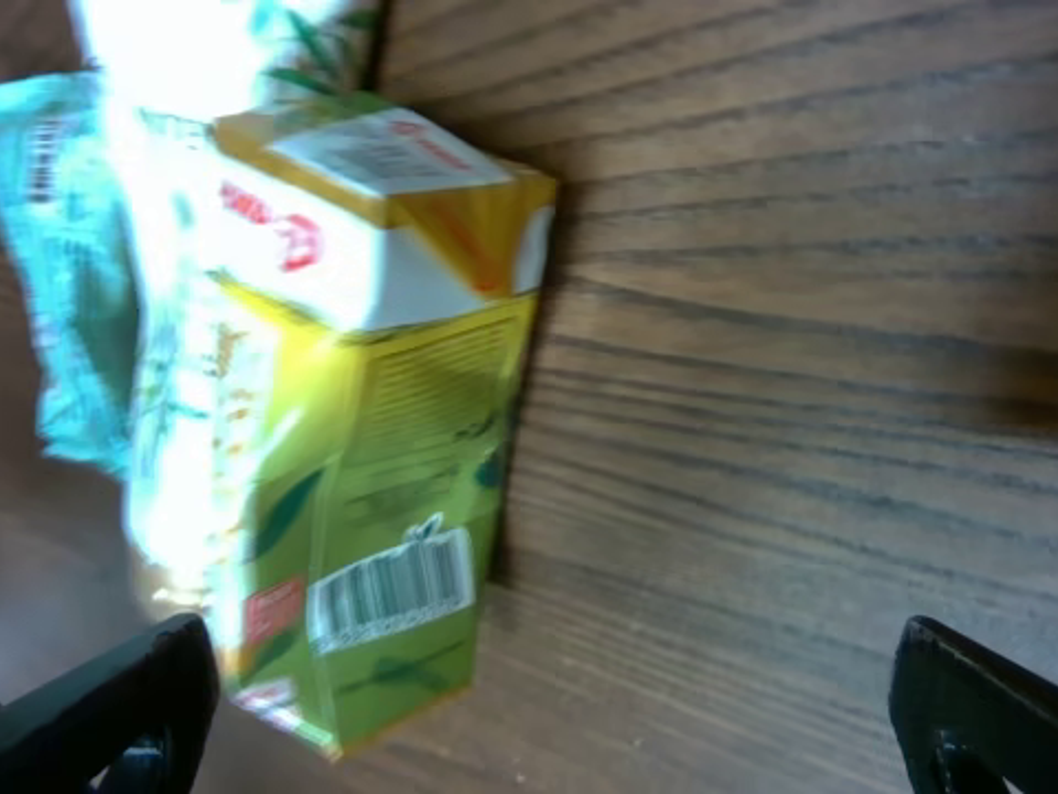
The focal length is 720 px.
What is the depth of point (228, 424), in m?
0.126
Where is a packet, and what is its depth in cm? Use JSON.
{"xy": [375, 239], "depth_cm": 10.5}
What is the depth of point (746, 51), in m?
0.114
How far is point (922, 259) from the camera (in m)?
0.111
